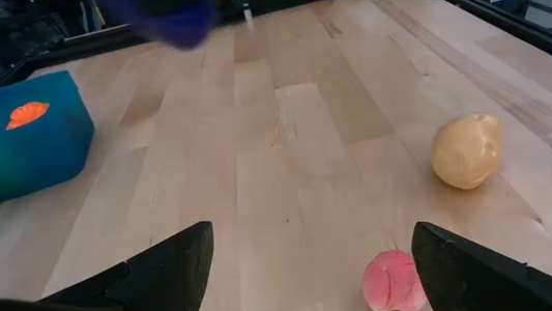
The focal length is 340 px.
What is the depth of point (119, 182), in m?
0.31
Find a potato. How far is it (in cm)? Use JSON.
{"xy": [466, 146], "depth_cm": 21.0}
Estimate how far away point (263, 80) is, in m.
0.41
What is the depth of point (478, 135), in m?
0.21
